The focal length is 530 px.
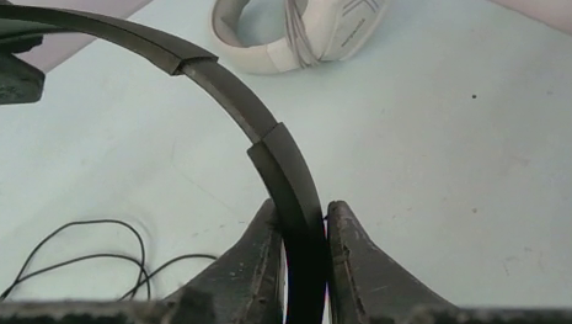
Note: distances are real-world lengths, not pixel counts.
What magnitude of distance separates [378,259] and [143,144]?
0.52 m

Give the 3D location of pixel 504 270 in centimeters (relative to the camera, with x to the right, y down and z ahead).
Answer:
(18.1, 8.9, 43.2)

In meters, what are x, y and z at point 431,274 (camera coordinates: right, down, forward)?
(0.122, 0.094, 0.443)

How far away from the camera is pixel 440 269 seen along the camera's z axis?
1.455 feet

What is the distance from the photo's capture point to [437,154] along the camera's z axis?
508 millimetres

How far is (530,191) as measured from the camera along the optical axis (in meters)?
0.47

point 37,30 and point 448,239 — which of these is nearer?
point 37,30

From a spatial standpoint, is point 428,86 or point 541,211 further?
point 428,86

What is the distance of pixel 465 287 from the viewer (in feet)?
1.41

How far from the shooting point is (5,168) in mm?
607

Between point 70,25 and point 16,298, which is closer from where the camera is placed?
point 70,25

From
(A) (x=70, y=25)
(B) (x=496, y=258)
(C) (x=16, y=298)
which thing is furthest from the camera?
(C) (x=16, y=298)

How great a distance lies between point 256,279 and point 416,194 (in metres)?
0.42

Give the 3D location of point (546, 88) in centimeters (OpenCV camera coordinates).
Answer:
(26.7, -7.6, 52.8)

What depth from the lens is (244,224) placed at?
50.5 centimetres

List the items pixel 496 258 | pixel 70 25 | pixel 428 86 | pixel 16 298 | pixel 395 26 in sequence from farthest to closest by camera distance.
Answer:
pixel 395 26 > pixel 428 86 > pixel 16 298 > pixel 496 258 > pixel 70 25

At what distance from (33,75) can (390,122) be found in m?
0.43

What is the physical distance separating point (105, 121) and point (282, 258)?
0.55 m

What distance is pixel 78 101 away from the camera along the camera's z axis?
2.125 feet

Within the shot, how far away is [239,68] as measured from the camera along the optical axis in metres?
0.61

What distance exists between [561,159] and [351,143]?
198 mm

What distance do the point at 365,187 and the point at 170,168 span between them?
0.21m

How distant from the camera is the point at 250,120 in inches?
4.73
